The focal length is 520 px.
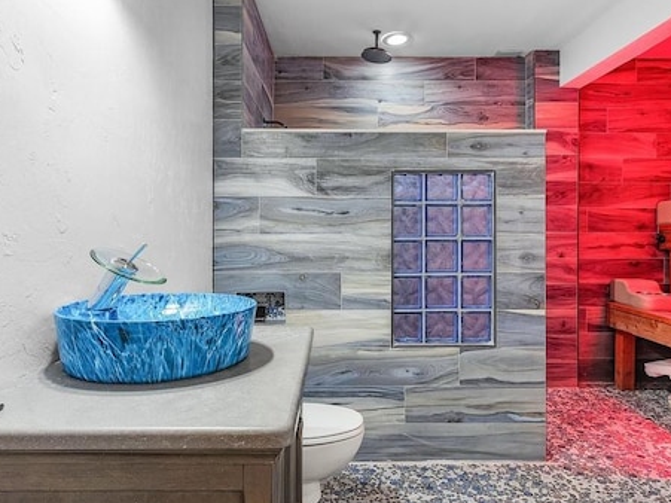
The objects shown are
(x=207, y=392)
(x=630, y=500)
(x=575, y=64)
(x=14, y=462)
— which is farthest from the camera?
(x=575, y=64)

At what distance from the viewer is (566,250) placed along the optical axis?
149 inches

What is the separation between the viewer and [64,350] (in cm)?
99

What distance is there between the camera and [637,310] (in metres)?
3.60

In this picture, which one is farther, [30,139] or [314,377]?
[314,377]

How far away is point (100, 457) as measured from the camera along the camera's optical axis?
0.76 m

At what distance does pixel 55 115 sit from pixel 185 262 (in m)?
1.05

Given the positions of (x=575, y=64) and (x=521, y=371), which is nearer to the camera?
(x=521, y=371)

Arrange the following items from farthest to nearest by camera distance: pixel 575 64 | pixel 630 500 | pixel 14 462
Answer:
pixel 575 64 > pixel 630 500 > pixel 14 462

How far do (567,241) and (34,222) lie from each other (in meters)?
3.56

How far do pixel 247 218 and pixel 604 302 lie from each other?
9.27 ft

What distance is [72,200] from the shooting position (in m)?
1.20

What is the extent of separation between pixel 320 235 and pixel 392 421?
101 centimetres

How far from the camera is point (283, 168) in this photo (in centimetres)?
259

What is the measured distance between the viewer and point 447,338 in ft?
8.88

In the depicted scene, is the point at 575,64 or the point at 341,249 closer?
the point at 341,249

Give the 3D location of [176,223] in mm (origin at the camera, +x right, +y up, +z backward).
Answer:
(-611, 106, -1986)

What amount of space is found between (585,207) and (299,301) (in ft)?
8.09

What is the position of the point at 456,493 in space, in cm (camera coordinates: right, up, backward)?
(53, -108, -236)

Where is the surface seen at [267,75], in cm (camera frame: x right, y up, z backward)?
(-47, 119, -350)

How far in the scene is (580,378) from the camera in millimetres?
3938

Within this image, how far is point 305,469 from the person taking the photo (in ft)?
6.02

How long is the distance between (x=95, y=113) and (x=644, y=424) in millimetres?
3395
